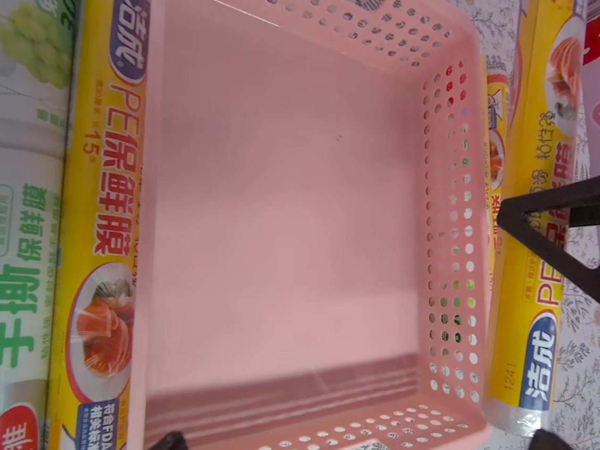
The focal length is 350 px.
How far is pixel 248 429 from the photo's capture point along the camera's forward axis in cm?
26.4

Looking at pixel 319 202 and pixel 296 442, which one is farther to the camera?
pixel 319 202

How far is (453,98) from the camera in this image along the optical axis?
1.033 feet

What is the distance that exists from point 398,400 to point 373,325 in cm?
6.7

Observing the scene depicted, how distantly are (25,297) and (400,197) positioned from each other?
10.94 inches

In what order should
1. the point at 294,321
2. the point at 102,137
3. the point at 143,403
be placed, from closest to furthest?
the point at 143,403 < the point at 102,137 < the point at 294,321

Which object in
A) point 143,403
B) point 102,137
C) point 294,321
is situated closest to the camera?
point 143,403

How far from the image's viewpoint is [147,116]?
0.19m

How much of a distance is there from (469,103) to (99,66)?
10.70 inches

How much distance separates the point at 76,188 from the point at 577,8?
30.2 centimetres

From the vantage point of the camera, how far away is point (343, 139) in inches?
12.86

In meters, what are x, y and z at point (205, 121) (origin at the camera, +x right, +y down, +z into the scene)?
(-0.066, -0.070, 0.283)

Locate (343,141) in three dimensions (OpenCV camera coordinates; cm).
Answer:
(4.2, -7.1, 32.6)

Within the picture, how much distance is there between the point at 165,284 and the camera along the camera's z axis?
25.8 cm

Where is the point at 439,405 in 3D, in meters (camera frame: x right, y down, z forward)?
(0.125, 0.151, 0.292)

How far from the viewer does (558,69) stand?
18.7cm

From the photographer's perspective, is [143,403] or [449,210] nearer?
[143,403]

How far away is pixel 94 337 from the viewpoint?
208 millimetres

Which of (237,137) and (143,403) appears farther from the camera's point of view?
(237,137)

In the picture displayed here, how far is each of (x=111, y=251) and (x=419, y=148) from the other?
10.84 inches

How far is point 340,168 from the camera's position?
1.054ft

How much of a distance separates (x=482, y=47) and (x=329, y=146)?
0.28 metres

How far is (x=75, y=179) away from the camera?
21.9cm
